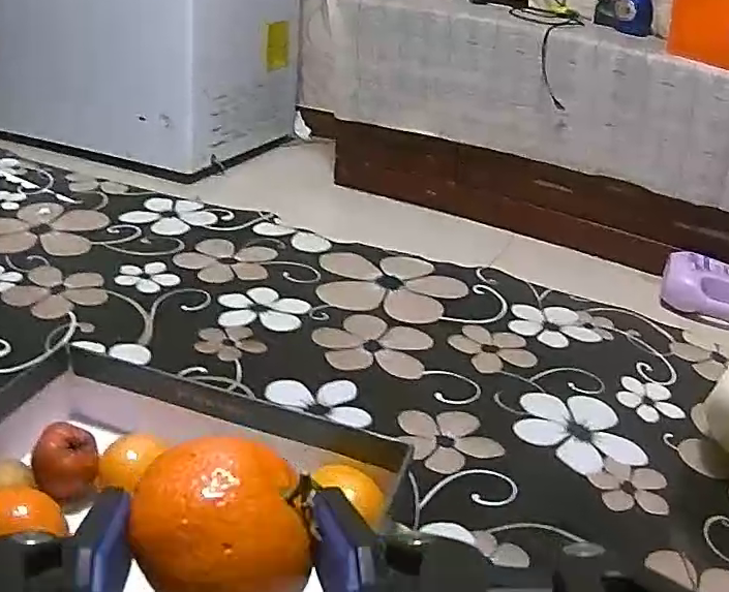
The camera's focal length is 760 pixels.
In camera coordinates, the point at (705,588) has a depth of 0.31 metres.
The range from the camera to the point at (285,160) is 2.22 metres.
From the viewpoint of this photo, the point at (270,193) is 1.96 metres away.
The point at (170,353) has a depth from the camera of 0.43 metres.
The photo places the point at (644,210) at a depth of 1.70 metres.
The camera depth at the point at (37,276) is 0.50 metres.
